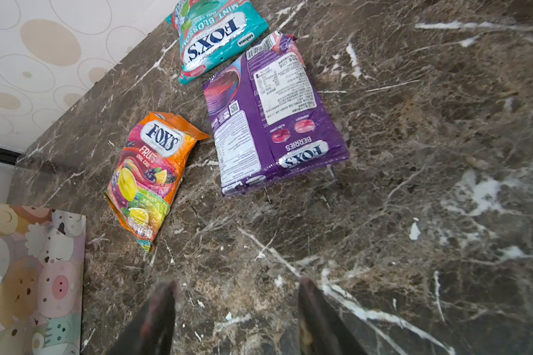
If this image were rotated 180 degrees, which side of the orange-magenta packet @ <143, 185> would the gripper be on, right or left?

left

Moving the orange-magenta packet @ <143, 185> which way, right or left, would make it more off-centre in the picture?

left

